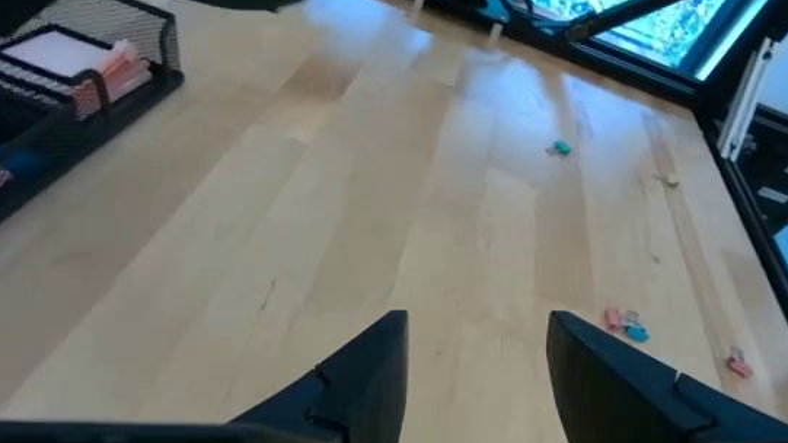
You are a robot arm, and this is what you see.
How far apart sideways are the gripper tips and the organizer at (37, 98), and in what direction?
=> 233 mm left
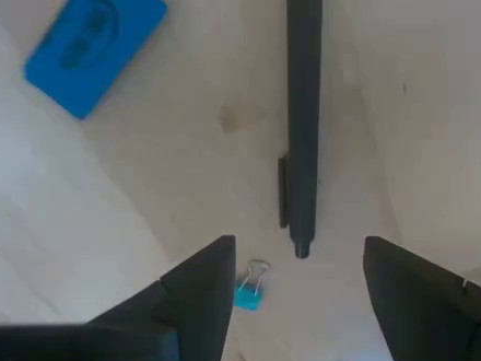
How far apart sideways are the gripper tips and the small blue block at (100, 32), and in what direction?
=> 60 mm left
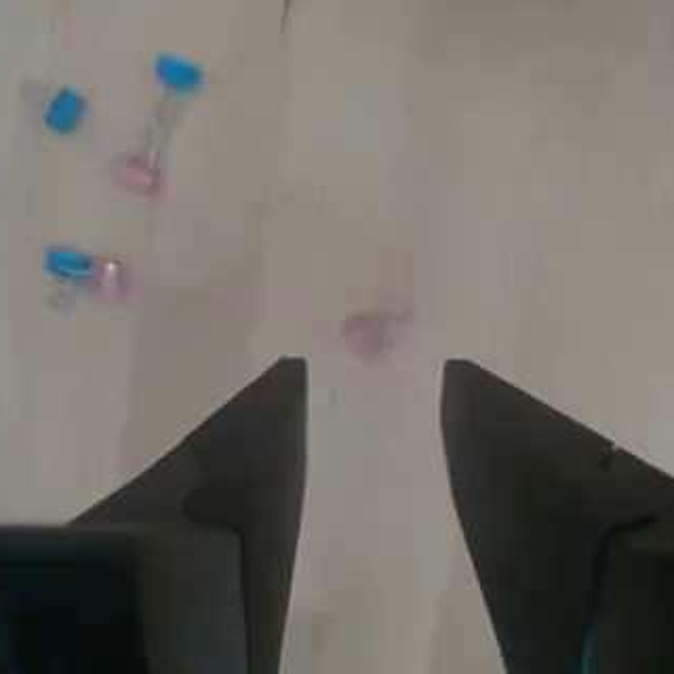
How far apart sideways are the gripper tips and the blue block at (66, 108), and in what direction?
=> 105 mm left
